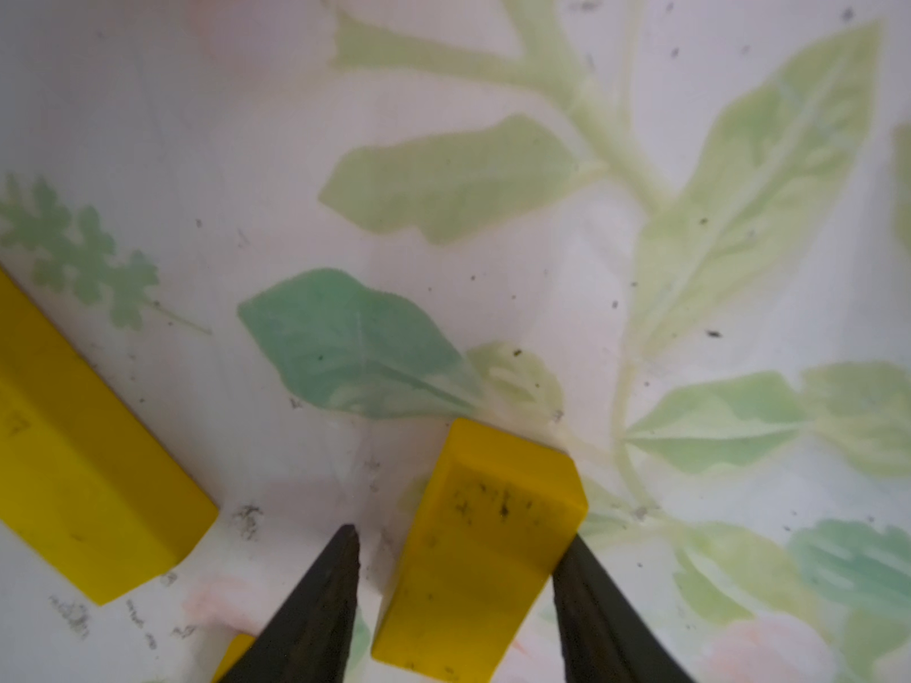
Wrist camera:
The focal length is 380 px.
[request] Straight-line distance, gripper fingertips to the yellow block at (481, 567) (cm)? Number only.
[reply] 1.4
